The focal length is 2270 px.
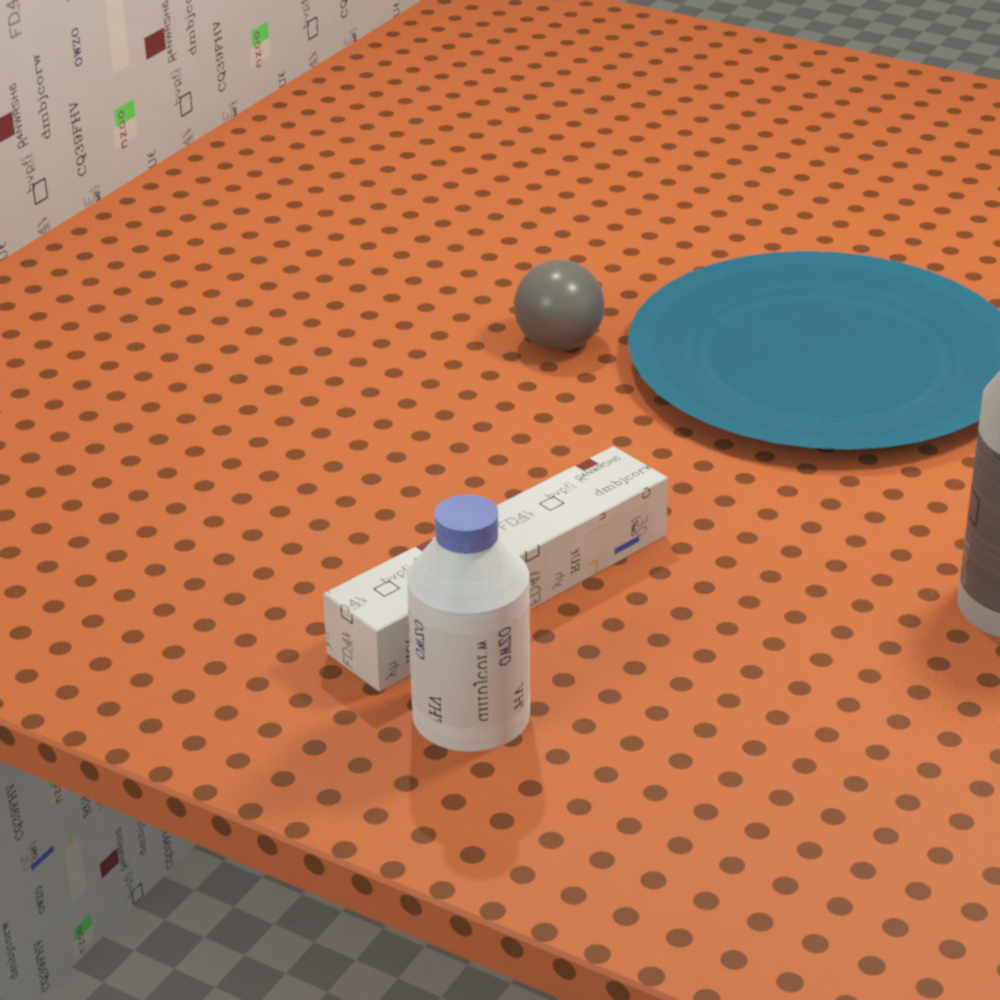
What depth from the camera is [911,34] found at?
3450 mm

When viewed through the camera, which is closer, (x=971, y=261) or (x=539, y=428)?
(x=539, y=428)

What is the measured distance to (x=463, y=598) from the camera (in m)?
1.06

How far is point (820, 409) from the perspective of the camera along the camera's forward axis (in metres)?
1.36

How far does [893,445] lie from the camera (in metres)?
1.30

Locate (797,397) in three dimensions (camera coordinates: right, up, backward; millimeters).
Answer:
(179, 62, -1369)

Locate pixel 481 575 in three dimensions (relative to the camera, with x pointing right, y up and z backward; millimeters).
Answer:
(-9, -35, -1061)

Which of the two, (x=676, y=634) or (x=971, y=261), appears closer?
(x=676, y=634)

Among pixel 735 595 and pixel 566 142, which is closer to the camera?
pixel 735 595

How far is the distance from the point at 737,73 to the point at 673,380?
49.1cm

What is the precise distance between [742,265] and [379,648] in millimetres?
477

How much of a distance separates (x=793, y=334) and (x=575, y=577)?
29.7 centimetres

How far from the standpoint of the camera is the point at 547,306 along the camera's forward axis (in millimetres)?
1389

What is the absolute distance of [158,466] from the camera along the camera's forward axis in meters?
1.32

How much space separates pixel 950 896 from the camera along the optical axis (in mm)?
1021

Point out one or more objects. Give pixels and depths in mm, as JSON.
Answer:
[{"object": "plate", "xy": [819, 349], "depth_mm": 1416}, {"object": "box", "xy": [538, 527], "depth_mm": 1196}]

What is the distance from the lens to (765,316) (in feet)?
4.76

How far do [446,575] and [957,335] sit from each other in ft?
1.61
